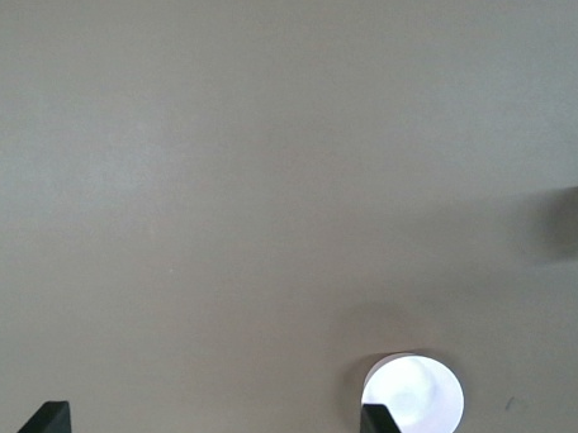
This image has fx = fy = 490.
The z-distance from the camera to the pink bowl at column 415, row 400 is 61.0 cm.
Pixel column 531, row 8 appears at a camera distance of 59.1 cm.
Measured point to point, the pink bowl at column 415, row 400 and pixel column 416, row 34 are 43.7 cm apart.
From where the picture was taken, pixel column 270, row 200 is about 59.3 cm away.
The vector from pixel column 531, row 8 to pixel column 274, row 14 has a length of 29.0 cm.
